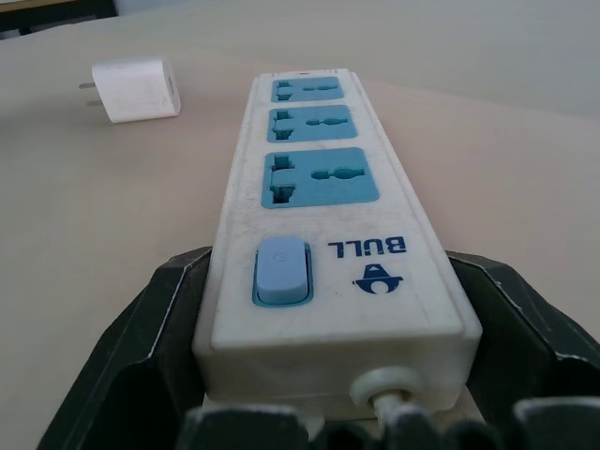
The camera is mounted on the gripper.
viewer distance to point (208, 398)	3 in
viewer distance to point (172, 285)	3 in
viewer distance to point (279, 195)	4 in
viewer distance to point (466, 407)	3 in
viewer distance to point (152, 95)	10 in
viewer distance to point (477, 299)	3 in
